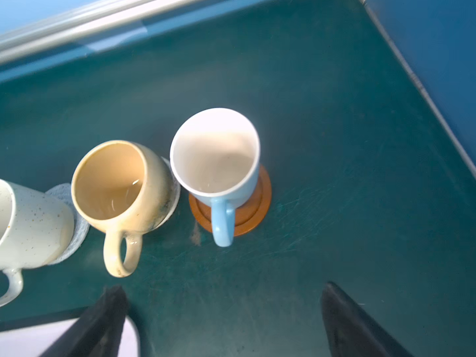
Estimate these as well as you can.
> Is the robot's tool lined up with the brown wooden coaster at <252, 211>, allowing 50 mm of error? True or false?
false
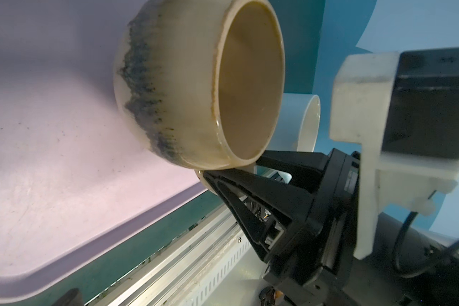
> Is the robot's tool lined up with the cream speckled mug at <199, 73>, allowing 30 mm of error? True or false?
false
